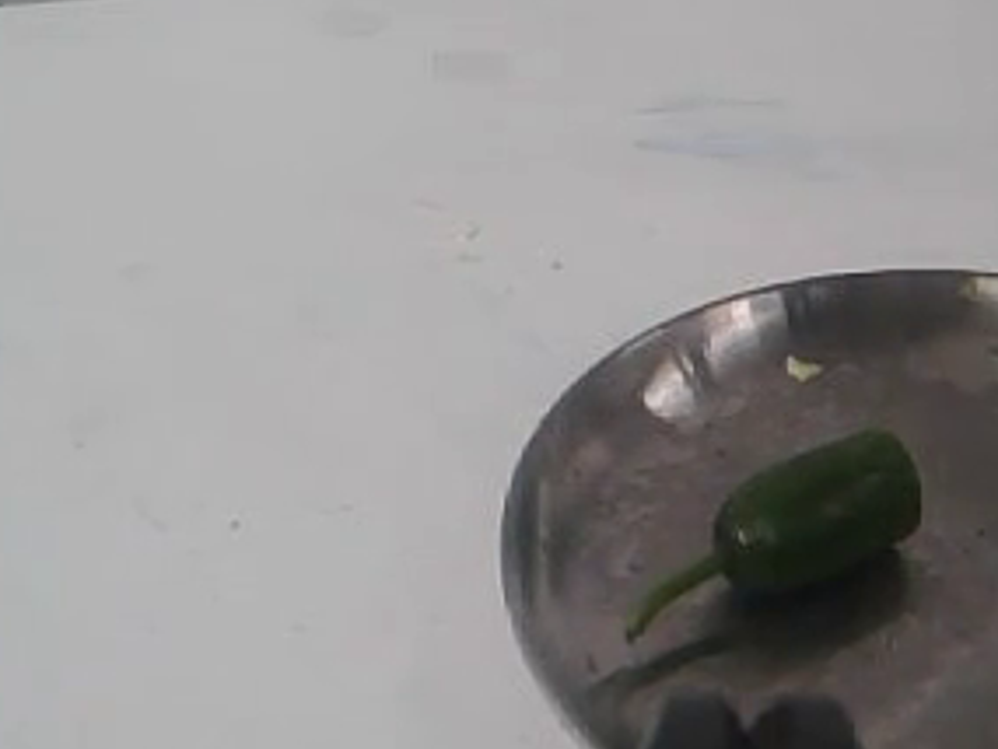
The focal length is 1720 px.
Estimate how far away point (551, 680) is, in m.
0.352
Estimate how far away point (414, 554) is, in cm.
40.3
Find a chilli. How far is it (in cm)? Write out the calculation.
Pixel: (821, 512)
Edge pixels: (748, 480), (786, 593)
Apparent span = sqrt((786 - 748)^2 + (593 - 480)^2) = 119 px
Physical span: about 2.7 cm
Distance from the camera = focal length * physical span / apparent span = 1720 * 2.7 / 119 = 39.0 cm
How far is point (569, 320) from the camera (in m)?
0.504
